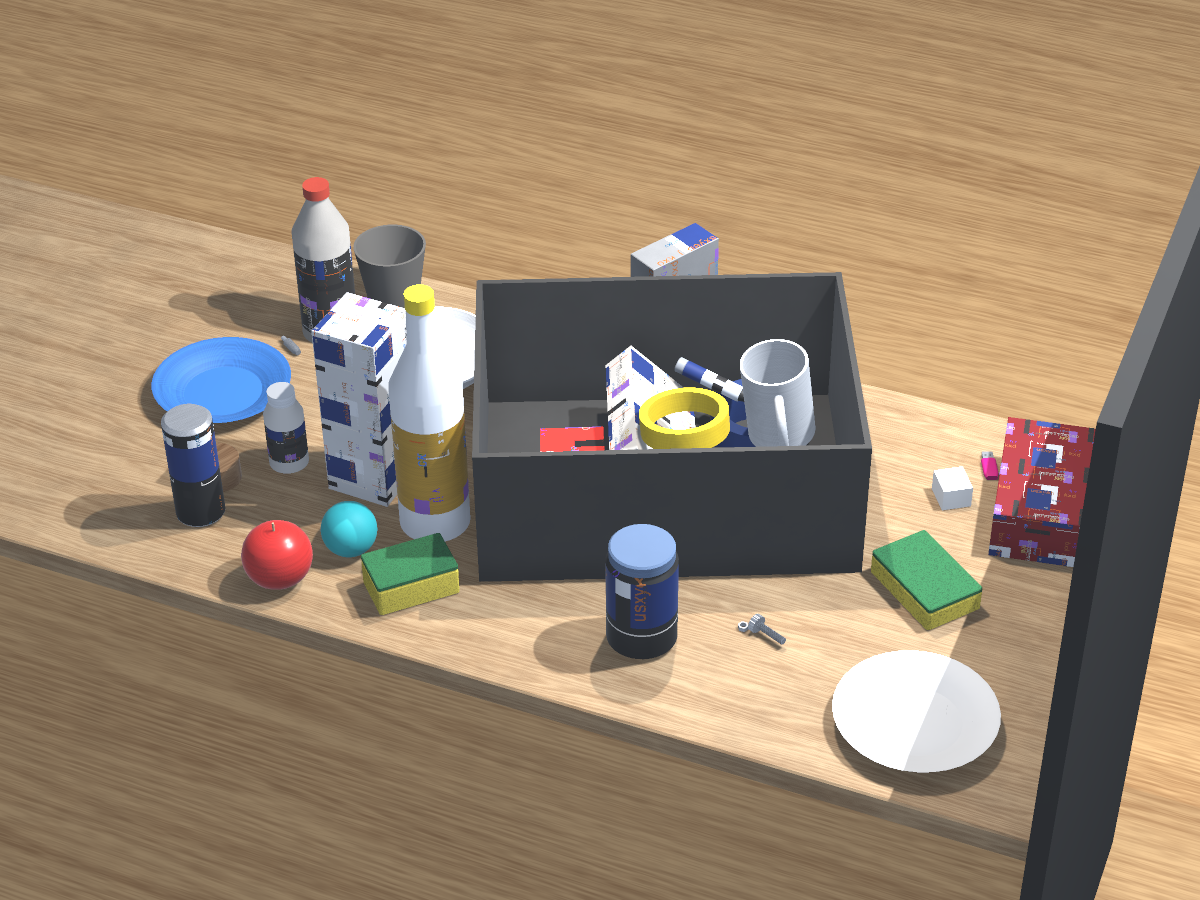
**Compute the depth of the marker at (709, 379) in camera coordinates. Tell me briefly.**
Roughly 263 cm.

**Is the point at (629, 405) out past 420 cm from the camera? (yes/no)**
No.

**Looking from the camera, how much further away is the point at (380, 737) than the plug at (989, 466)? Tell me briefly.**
That's about 59 cm.

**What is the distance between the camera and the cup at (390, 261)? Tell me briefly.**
It's about 287 cm away.

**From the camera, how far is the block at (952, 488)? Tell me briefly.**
Roughly 255 cm from the viewpoint.

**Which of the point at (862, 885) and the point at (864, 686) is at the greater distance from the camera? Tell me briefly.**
The point at (862, 885), it's more distant.

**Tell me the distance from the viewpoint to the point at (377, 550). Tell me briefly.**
Maybe 247 cm.

